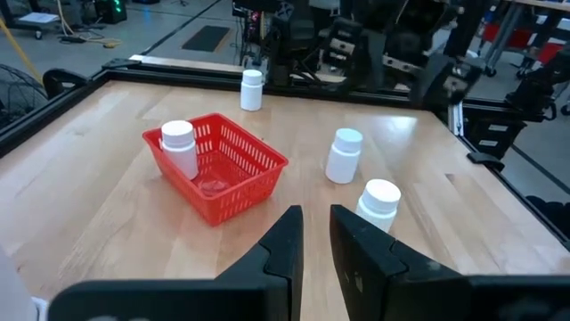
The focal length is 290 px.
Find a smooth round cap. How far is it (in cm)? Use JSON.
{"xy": [176, 129], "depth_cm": 34.2}
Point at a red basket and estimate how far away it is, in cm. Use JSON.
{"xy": [240, 164], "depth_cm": 40.3}
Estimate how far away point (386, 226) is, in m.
0.296
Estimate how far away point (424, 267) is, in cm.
6.1
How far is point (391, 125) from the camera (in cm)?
58.8
